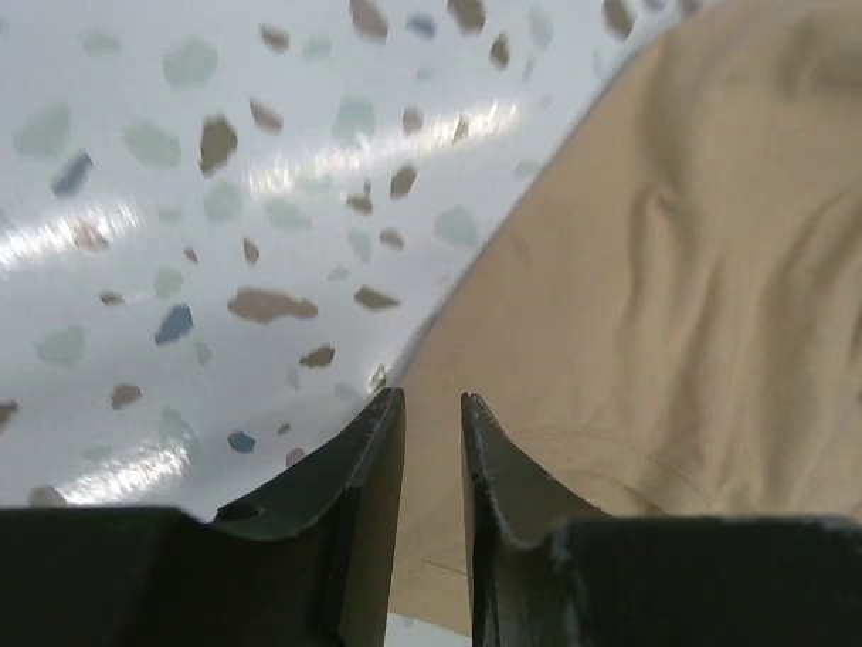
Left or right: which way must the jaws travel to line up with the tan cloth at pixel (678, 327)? right
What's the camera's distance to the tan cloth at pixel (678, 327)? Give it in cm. 25.5 cm
